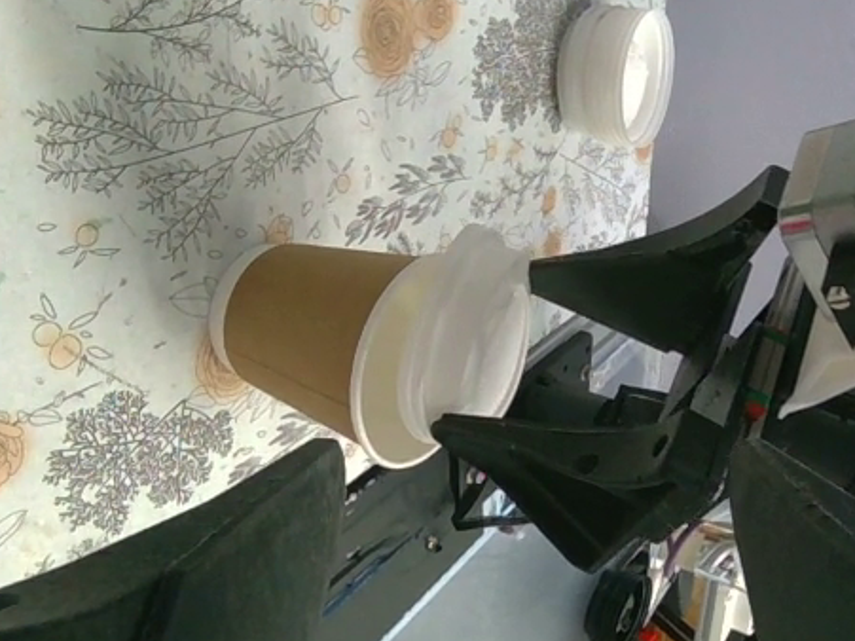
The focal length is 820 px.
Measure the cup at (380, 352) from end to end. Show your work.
Actual size ≈ 12.4 cm
Endpoints: (230, 367), (528, 338)
Size in pixels = sqrt((528 - 230)^2 + (367 - 338)^2) = 299 px
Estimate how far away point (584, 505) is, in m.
0.283
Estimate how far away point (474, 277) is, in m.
0.306
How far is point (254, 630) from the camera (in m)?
0.103
